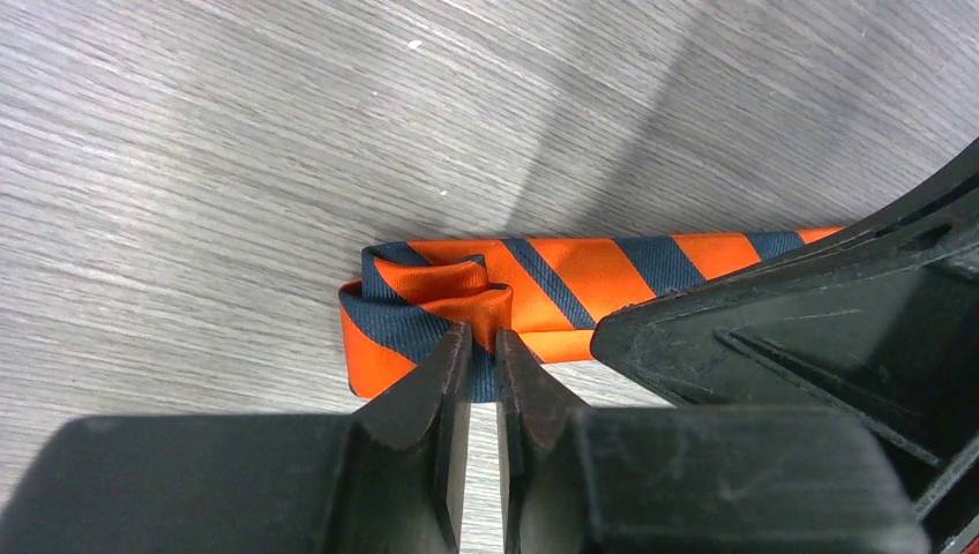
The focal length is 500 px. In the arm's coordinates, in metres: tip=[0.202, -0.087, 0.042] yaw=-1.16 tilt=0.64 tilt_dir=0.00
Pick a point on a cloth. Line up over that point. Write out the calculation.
Cloth: at (531, 285)
Spot straight below the gripper: (478, 335)
Offset right in the picture ≈ 0.024 m
Offset up in the picture ≈ 0.009 m
Picture right, in the arm's axes = (cos(yaw), sin(yaw)) = (cos(-1.16), sin(-1.16)) = (0.399, -0.917)
Picture up, in the arm's axes = (-sin(yaw), cos(yaw)) = (0.917, 0.399)
Move = offset right × picture right + offset up × picture up = 0.024 × (0.399, -0.917) + 0.009 × (0.917, 0.399) = (0.018, -0.018) m
Target = tip + move = (0.202, -0.087) + (0.018, -0.018) = (0.220, -0.105) m
Length of the move = √(0.018² + (-0.018)²) = 0.025 m
Already lined up (within 0.02 m)? 0.025 ≥ 0.02, so no
